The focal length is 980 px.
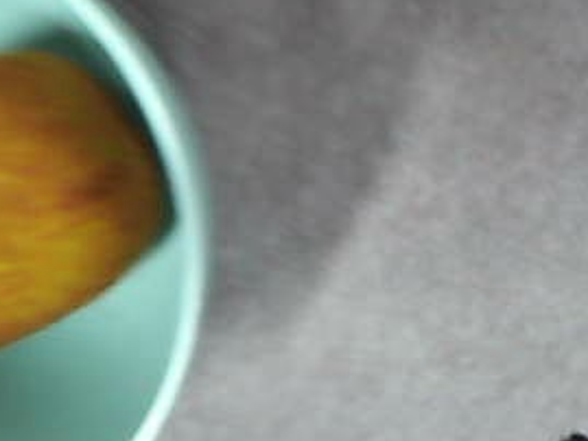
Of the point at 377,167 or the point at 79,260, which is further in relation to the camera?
the point at 377,167

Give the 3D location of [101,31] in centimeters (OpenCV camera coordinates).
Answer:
(-3.2, -3.2, 16.2)

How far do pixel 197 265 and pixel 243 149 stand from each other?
0.046m

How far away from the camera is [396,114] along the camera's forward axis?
206 millimetres

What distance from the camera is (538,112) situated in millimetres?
200

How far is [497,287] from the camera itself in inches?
8.21

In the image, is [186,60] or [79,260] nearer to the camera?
[79,260]

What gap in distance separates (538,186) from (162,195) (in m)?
0.076

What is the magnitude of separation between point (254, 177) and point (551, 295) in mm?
66

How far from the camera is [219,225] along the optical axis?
0.717 feet

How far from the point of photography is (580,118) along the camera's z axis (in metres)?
0.199

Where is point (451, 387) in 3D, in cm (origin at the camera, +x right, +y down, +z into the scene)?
(3.3, 3.6, 21.5)

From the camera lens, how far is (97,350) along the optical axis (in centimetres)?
21.6

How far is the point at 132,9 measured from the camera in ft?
0.698

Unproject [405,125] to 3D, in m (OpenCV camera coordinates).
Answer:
(0.023, -0.020, 0.206)

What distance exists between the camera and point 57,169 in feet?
0.595

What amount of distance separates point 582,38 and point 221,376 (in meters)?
0.105

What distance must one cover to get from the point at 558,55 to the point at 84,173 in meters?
0.094

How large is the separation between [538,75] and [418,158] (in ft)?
0.092

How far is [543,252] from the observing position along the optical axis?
205 mm
